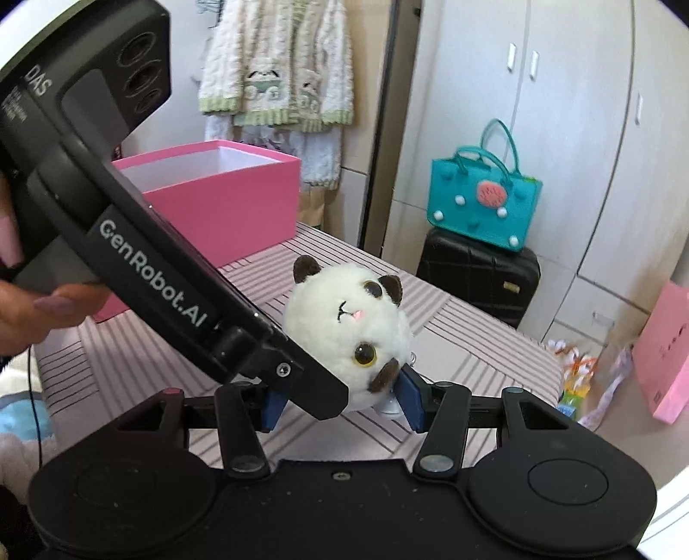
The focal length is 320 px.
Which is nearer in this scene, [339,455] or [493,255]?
[339,455]

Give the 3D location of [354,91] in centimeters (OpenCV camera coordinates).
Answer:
(5.2, -79.0, 104.6)

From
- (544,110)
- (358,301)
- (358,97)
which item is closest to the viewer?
(358,301)

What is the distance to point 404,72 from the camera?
0.851m

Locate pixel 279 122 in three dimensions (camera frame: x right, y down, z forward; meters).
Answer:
(-0.194, -0.554, 0.888)

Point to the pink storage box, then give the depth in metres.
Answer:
(224, 202), 0.296 metres

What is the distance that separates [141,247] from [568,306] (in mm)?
1126

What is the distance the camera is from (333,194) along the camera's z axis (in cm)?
132.0

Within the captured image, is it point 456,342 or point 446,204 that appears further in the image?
point 446,204

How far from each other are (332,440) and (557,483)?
16.4cm

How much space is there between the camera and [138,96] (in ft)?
0.333

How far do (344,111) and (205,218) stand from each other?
915 millimetres

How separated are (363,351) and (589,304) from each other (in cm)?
105.1

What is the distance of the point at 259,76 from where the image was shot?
0.780m

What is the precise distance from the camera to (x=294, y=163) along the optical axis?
0.347 meters

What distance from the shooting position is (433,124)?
870 millimetres

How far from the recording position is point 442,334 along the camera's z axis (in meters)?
0.291

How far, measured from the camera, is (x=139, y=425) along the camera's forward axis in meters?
0.074
